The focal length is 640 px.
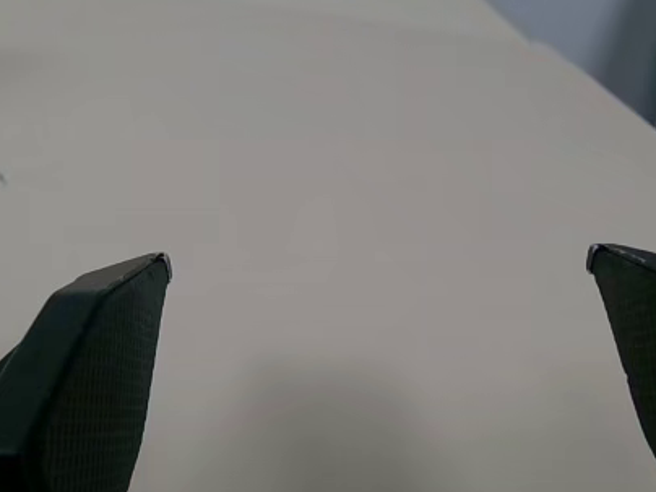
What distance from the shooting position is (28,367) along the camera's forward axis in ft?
0.22

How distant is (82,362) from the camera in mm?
69

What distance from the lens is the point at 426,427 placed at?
17.4cm

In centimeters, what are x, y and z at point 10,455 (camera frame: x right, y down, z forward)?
(-2.9, 1.9, 5.9)

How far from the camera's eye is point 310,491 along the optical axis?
6.07 inches

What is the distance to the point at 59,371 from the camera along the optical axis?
6.6cm

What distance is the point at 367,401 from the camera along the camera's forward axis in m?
0.18

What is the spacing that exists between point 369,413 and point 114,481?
4.10 inches

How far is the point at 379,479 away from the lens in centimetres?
16.0

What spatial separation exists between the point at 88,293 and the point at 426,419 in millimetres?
120

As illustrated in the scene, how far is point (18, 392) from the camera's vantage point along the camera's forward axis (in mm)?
64

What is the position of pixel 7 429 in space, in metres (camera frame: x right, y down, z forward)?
(-0.030, 0.017, 0.060)

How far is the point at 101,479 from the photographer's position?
0.244 ft

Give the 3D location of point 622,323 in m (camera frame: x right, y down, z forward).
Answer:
(0.044, 0.012, 0.097)
